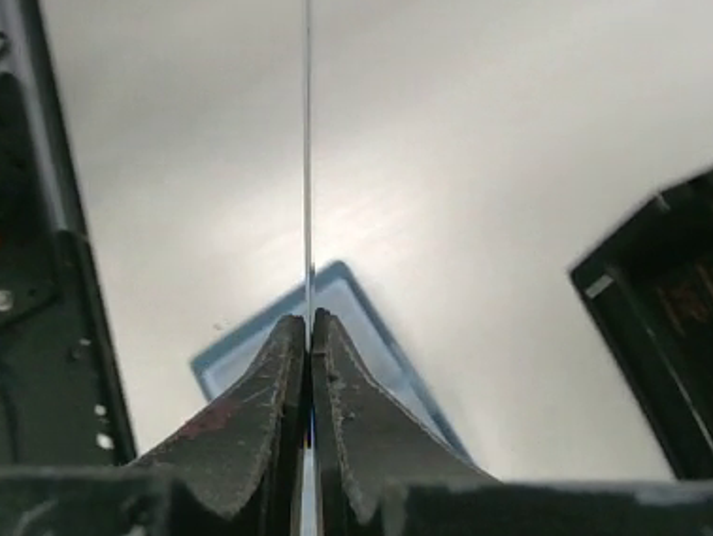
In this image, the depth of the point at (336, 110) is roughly 44.1 cm.
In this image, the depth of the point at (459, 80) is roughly 42.3 cm.
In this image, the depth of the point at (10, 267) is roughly 46.7 cm.
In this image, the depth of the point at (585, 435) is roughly 34.6 cm.
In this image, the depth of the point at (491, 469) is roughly 35.3 cm.
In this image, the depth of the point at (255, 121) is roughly 45.6 cm.
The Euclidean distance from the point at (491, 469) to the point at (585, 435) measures 4.6 cm.
